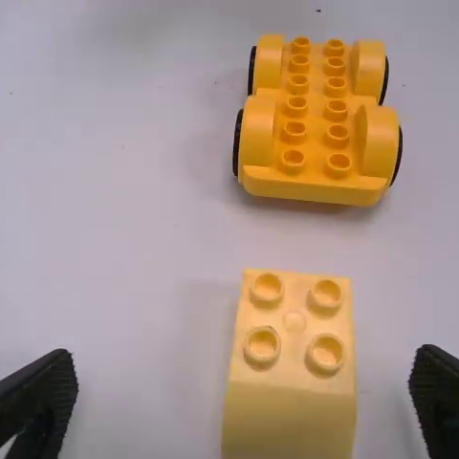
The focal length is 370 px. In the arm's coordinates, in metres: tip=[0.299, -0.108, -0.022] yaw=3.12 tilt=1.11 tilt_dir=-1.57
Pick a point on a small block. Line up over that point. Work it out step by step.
Small block: pixel (293, 382)
Going straight down, the gripper lands at: (244, 368)
Gap right in the image: about 0.012 m
Gap up in the image: about -0.004 m
Image right, in the arm's axes = (cos(yaw), sin(yaw)) = (cos(3.12), sin(3.12)) = (-1.000, 0.022)
Image up, in the arm's axes = (-sin(yaw), cos(yaw)) = (-0.022, -1.000)
Move = gap right * image right + gap up * image up = 0.012 * (-1.000, 0.022) + (-0.004) * (-0.022, -1.000) = (-0.012, 0.004) m
New position = tip + move = (0.299, -0.108) + (-0.012, 0.004) = (0.287, -0.104) m
Length of the move = sqrt((-0.012)^2 + 0.004^2) = 0.013 m
Lined up before moving (within 0.02 m)? 0.013 < 0.02, so yes
